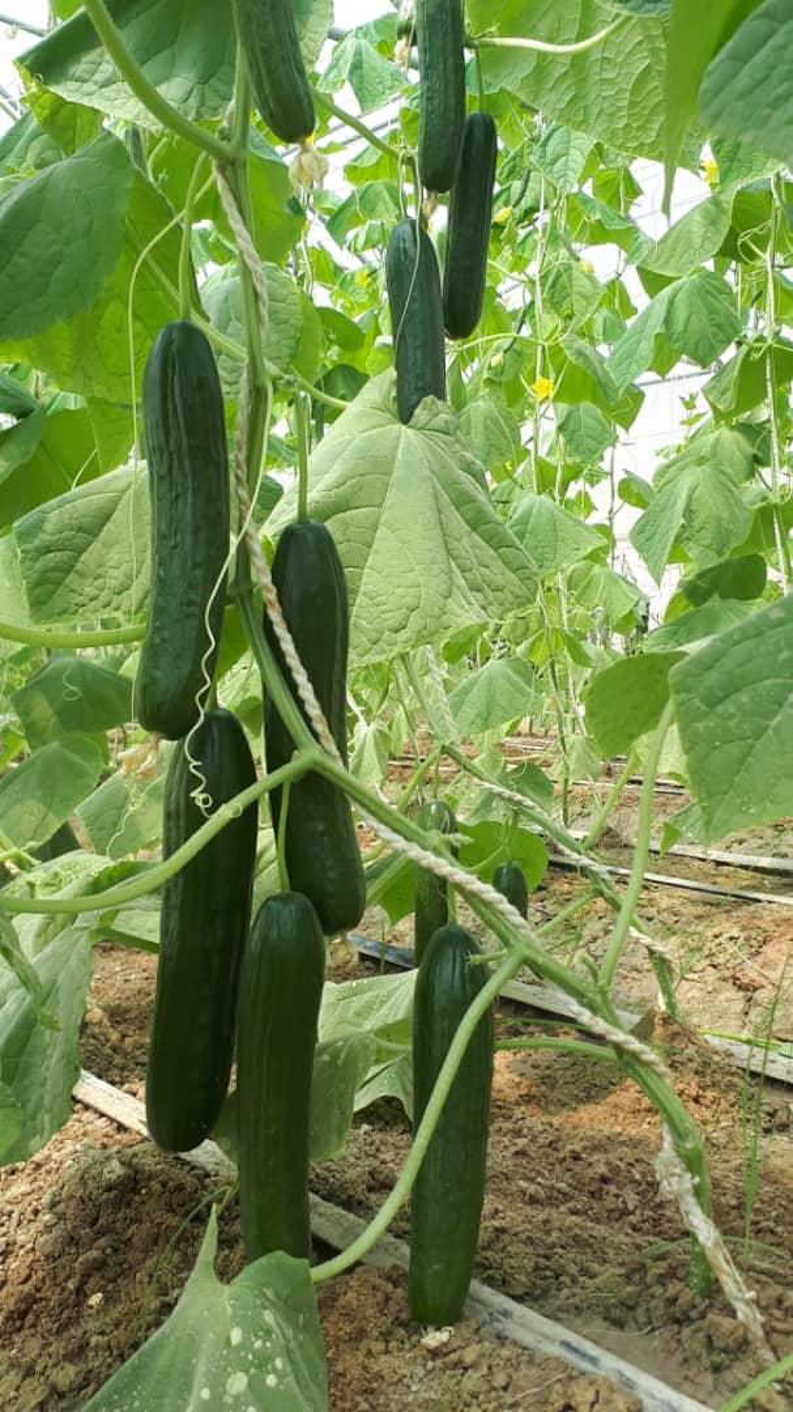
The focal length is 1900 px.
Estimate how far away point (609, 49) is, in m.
0.812
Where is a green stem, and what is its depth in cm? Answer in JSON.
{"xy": [421, 1128], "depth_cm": 68.3}
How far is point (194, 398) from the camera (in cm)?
70.4
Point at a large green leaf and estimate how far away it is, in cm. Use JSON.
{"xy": [409, 527], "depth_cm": 78.5}
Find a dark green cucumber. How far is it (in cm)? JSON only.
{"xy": [200, 939], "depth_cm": 74.4}
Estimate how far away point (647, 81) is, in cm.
81.5
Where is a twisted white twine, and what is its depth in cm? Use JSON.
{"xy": [461, 880], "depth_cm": 70.8}
